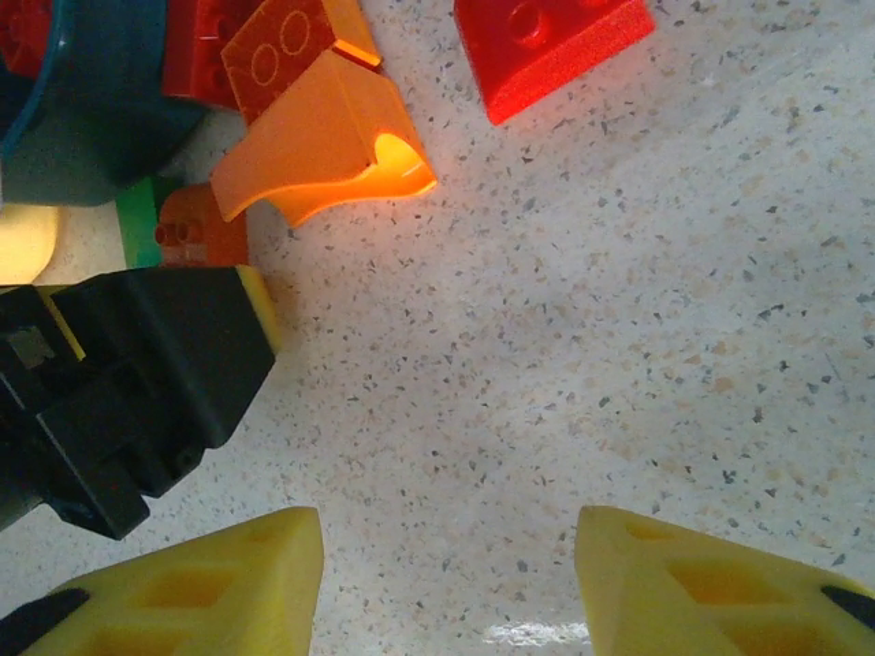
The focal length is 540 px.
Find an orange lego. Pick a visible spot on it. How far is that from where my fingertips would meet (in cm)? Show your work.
Where the fingertips would meet: at (447, 532), depth ~ 9.3 cm
Orange lego: at (335, 142), depth ~ 14.8 cm
Forward = object depth - fingertip depth = 14.8 - 9.3 = 5.5 cm
Right of the fingertips ~ -3.0 cm
Down from the fingertips ~ -8.8 cm
Total distance = sqrt(forward**2 + right**2 + down**2) = sqrt(5.5**2 + (-3.0)**2 + (-8.8)**2) = 10.8 cm
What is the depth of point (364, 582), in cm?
20.1
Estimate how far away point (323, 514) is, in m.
0.210
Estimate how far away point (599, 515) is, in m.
0.083
